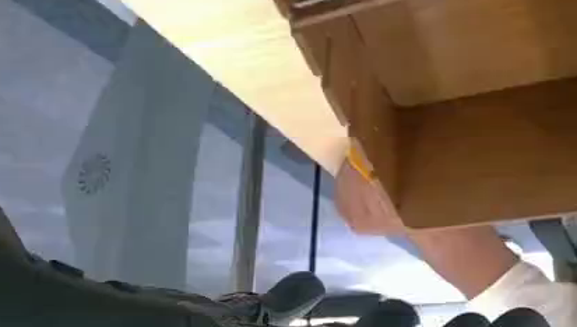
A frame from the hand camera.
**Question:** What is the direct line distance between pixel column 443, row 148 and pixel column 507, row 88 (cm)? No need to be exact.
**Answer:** I'd say 4 centimetres.

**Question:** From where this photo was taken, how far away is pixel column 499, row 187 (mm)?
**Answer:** Roughly 252 millimetres from the viewpoint.

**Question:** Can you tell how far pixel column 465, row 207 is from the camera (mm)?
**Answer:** Estimated at 257 millimetres.

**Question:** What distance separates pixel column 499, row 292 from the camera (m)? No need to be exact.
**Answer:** It's about 0.76 metres away.

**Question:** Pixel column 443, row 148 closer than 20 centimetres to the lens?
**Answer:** no

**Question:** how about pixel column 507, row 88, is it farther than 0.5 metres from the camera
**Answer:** no

